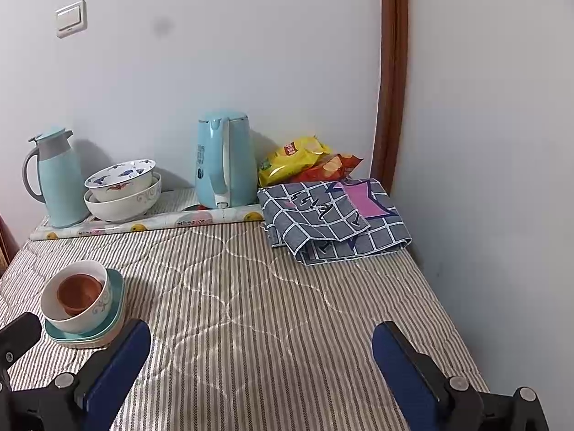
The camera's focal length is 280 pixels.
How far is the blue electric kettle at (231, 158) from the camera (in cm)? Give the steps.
Physical span ≈ 12.7 cm
Edge pixels: (196, 161), (255, 157)
Span in the image = √((255 - 196)² + (161 - 157)²) = 59 px
Depth = focal length × physical span / span in the image = 280 × 12.7 / 59 = 60.3 cm
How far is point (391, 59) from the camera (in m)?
0.547
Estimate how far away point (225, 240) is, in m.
0.546
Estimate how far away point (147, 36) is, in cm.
49.5
